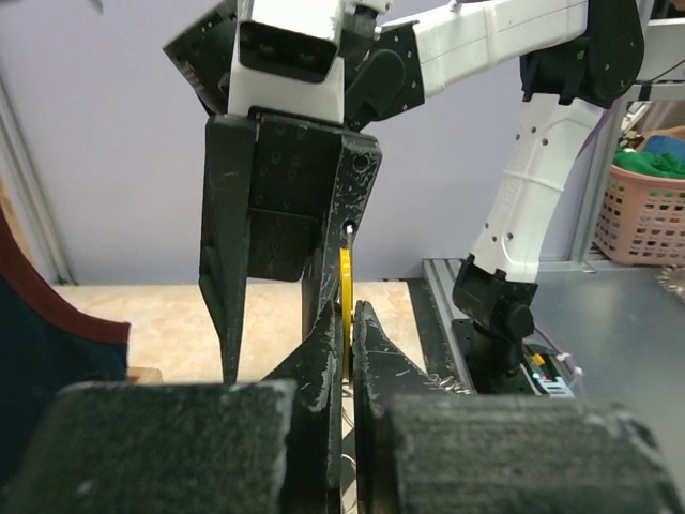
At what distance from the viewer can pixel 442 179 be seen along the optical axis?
0.763 m

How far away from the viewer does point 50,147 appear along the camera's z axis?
74.5cm

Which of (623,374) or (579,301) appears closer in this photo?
(623,374)

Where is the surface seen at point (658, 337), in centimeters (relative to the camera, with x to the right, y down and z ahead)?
(44.4, 11.4, 59.0)

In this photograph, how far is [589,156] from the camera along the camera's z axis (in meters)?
0.728

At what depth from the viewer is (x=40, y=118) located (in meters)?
0.722

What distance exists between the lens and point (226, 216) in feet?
0.639

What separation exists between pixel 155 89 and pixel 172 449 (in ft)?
2.613

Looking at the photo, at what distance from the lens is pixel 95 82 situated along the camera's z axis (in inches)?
27.44

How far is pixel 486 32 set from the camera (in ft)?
1.069

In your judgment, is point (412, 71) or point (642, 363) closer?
point (412, 71)

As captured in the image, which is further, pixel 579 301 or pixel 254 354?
pixel 579 301

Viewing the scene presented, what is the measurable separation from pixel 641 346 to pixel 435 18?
53.1cm

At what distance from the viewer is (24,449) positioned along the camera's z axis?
0.953 ft

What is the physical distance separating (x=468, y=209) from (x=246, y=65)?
659 mm

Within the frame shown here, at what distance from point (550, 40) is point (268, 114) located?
0.933 feet

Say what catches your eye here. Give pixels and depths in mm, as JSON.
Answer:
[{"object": "yellow tag", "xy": [346, 305], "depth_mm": 127}]

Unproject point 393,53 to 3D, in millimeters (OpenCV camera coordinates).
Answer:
(30, -136, 277)
